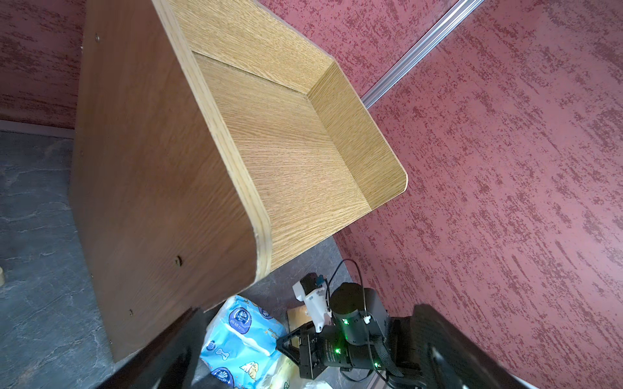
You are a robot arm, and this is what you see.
> depth of point column 293, row 322
About 0.530 metres
> depth of point column 280, row 359
About 0.433 metres
> depth of point column 313, row 186
About 0.293 metres
> depth of point column 330, row 114
About 0.395 metres
> depth of point column 75, row 369
About 0.291 metres
> depth of point column 553, row 81
About 0.519 metres
> How far is point column 331, row 94 from me, looking through this camera?
About 0.388 metres
> What distance is there between point column 293, row 322 and point column 553, row 81?
About 0.825 metres
